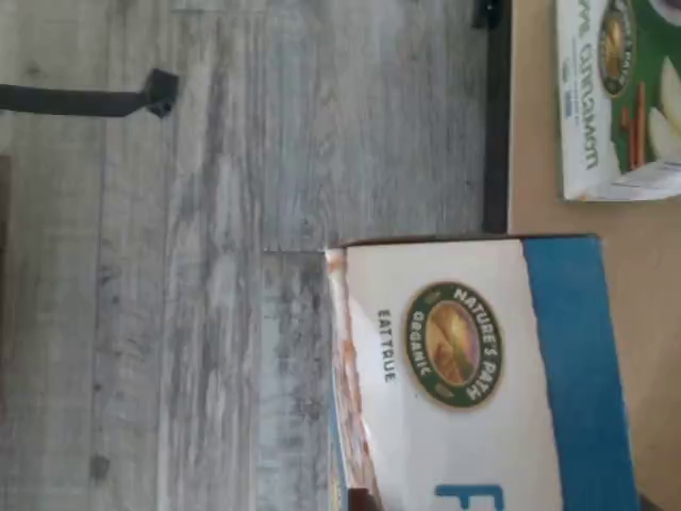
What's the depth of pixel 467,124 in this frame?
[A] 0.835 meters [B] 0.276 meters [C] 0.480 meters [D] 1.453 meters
[C] 0.480 meters
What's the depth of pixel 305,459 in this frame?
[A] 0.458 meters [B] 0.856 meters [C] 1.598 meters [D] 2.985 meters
[A] 0.458 meters
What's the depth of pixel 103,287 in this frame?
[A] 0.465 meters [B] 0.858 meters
[A] 0.465 meters
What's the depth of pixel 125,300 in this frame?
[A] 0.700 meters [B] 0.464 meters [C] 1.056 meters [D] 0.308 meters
[B] 0.464 meters
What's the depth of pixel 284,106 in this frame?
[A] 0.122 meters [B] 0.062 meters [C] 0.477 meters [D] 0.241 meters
[C] 0.477 meters
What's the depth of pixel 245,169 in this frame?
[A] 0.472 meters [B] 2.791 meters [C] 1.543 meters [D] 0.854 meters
[A] 0.472 meters
